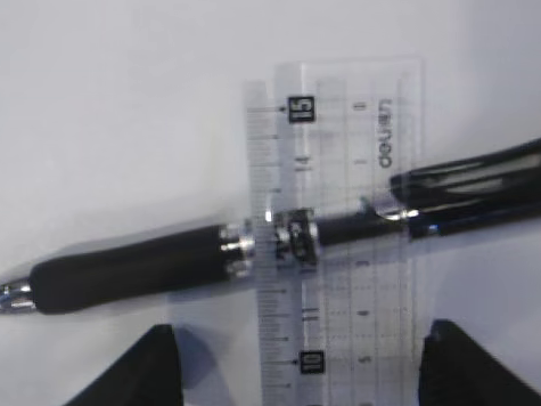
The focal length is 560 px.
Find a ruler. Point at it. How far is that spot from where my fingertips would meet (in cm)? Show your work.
Where the fingertips would meet: at (298, 338), depth ~ 12.1 cm
Ruler: at (333, 128), depth ~ 11.3 cm
Ahead = object depth - fingertip depth = 11.3 - 12.1 = -0.8 cm
Right of the fingertips ~ 0.7 cm
Down from the fingertips ~ -4.4 cm
Distance = sqrt(ahead**2 + right**2 + down**2) = sqrt((-0.8)**2 + 0.7**2 + (-4.4)**2) = 4.5 cm
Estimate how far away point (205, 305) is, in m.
0.122
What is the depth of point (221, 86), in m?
0.113
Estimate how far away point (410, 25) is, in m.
0.111
